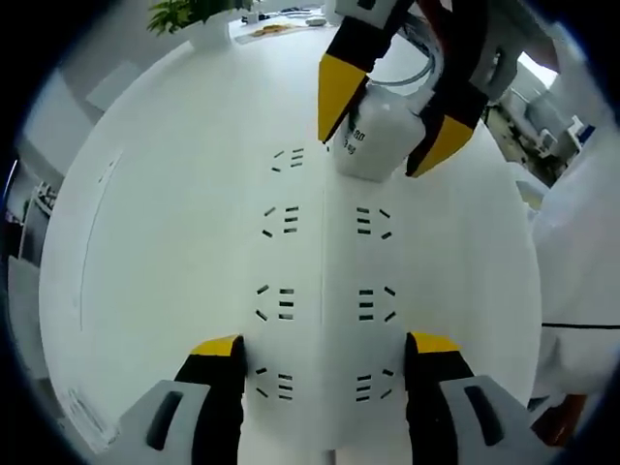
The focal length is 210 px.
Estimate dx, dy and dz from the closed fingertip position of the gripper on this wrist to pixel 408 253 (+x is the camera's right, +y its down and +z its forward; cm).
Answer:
(6.4, -4.3, 0.8)

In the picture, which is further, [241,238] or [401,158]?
[241,238]

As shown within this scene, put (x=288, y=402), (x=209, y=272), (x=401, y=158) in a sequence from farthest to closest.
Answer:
(x=209, y=272) > (x=401, y=158) > (x=288, y=402)

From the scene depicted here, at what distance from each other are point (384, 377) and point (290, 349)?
0.163 ft

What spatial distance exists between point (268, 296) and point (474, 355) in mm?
156

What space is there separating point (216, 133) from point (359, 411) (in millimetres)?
260

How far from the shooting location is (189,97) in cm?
21.9

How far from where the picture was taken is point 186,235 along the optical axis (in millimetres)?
141

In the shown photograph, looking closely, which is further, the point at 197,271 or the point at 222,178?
the point at 222,178

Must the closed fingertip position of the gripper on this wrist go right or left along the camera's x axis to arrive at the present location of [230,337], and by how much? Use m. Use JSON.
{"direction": "left", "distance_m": 0.044}

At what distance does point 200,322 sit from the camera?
119 mm

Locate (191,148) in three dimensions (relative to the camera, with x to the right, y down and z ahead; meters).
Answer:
(-0.137, -0.100, 0.173)

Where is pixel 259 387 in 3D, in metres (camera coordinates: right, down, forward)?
(-0.030, 0.074, 0.082)

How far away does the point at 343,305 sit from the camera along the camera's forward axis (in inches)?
3.69

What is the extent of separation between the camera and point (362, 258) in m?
0.103

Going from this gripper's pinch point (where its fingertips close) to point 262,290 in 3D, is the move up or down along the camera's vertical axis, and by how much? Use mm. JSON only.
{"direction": "up", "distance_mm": 26}

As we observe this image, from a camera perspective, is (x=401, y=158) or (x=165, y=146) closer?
(x=401, y=158)

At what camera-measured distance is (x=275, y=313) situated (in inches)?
3.73

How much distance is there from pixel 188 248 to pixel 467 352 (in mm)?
228

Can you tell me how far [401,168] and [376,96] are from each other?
0.291ft

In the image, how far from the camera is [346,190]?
11.6 centimetres

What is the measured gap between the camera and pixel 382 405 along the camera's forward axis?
7.6 centimetres

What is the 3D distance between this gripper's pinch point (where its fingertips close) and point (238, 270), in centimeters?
6.0

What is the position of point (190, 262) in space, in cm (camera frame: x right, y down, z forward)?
(-9.8, 1.5, 13.4)

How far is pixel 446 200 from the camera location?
14.5 cm

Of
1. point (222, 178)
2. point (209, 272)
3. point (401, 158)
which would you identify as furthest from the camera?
point (222, 178)

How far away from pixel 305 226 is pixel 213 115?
20.6cm
